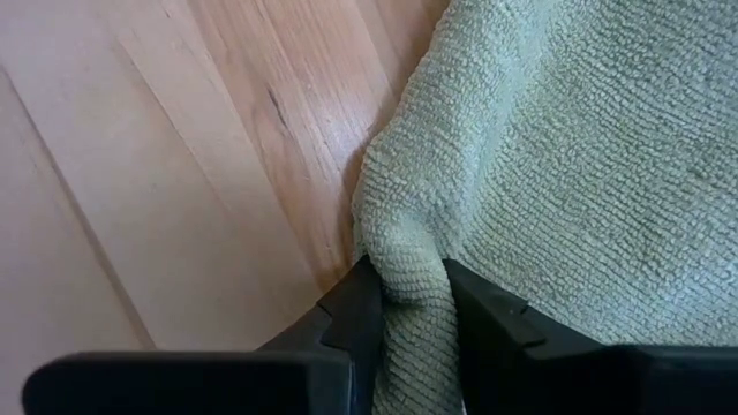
Prompt: I want the one farther from the camera, the spot at pixel (419, 293) or the spot at pixel (690, 188).
Response: the spot at pixel (690, 188)

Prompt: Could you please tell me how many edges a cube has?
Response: A cube has twelve edges.

Prompt: Tell me how far into the scene the cloth at pixel (411, 293) sits, measured from the camera.
Response: about 86 mm

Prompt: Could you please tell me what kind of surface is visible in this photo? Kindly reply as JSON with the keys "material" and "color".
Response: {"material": "wood", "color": "light brown"}

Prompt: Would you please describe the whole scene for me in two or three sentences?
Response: A pale green, textured cloth lies over a light brown wooden surface, covering the right side of the view. At the bottom, a black gripper has its two fingers on either side of a fold of the cloth. The wood on the left shows visible grain and diagonal seams.

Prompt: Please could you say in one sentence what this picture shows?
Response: The picture shows a black gripper with its fingers around a fold of pale green cloth on a wooden surface.

